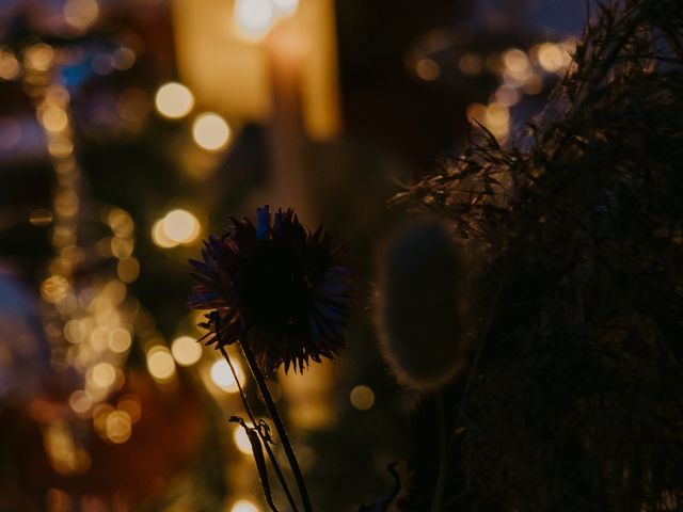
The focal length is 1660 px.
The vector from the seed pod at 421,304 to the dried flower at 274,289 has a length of 1.5 in.
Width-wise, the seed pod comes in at 0.6 in.
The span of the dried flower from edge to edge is 1.2 in.
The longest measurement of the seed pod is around 1.3 in.
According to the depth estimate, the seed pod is 12.2 in from the camera.
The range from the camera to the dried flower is 13.1 in.
